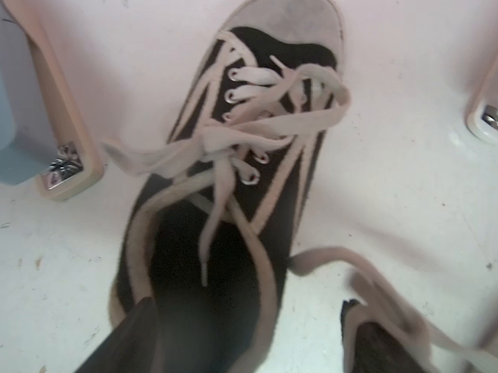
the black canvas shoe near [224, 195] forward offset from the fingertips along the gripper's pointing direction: 3.1 centimeters
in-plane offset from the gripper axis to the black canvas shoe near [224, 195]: left: 0.8 centimeters / up: 2.8 centimeters
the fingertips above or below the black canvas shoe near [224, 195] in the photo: below
